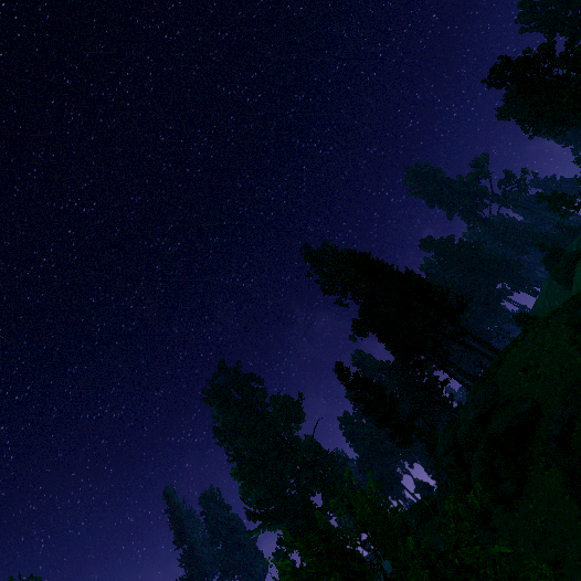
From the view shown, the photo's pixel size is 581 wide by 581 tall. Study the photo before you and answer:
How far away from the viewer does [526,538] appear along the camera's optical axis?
880 inches

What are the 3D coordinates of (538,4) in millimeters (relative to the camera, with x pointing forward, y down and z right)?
(72388, -58452, 50307)

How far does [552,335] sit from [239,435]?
67527 mm

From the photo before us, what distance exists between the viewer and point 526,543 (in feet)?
73.5

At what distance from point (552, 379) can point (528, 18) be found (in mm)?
88700

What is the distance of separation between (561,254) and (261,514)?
80392 mm

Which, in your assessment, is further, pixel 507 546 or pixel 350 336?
pixel 350 336

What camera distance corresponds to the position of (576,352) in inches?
807

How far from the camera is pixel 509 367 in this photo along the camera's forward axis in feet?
80.4

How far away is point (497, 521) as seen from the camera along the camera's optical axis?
1010 inches

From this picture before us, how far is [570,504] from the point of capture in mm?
18914

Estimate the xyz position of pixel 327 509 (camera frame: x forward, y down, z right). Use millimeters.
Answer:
(77930, 46201, 7571)

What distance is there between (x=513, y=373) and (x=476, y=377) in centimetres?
3035

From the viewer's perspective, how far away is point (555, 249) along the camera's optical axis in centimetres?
7300

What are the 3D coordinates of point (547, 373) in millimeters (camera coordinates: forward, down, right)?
(21411, 4675, 14636)

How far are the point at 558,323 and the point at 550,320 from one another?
55cm

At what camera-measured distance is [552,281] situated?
71252mm

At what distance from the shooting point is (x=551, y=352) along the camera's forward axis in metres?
21.8

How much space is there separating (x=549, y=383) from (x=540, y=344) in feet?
8.68
